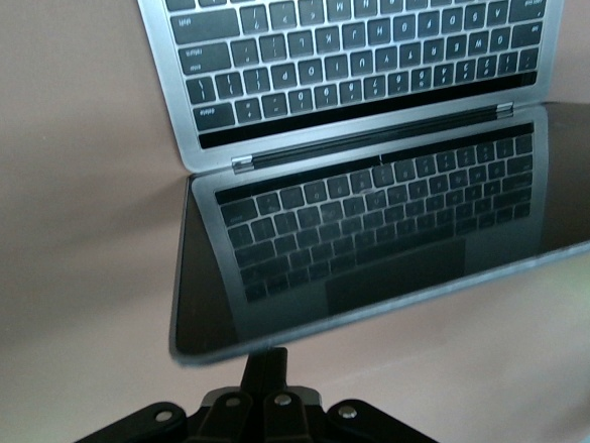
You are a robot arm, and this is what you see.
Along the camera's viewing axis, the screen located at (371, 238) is 17 cm out.
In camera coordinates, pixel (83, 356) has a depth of 33 cm.
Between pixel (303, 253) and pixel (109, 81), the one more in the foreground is pixel (303, 253).
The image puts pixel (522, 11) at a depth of 29 cm.
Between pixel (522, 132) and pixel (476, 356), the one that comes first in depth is pixel (522, 132).
